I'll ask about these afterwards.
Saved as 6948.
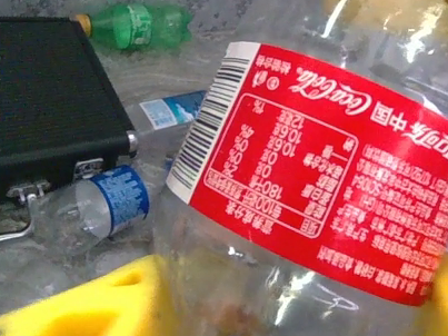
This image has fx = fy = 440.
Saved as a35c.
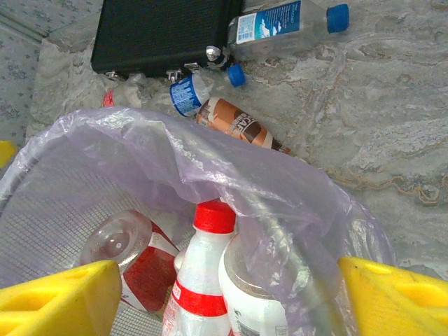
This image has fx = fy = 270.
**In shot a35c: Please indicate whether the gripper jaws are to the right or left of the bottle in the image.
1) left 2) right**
1)

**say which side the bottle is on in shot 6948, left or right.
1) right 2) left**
1)

